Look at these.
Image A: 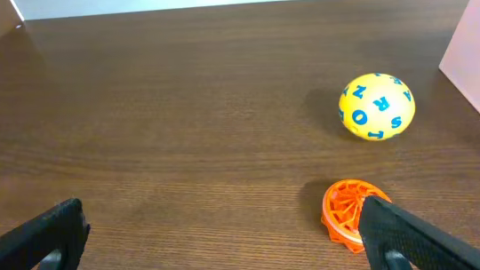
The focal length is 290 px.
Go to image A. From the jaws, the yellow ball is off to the right as seen in the photo.
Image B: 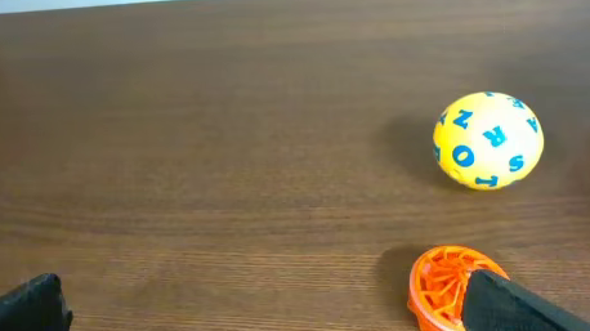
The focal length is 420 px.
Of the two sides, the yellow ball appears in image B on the right.
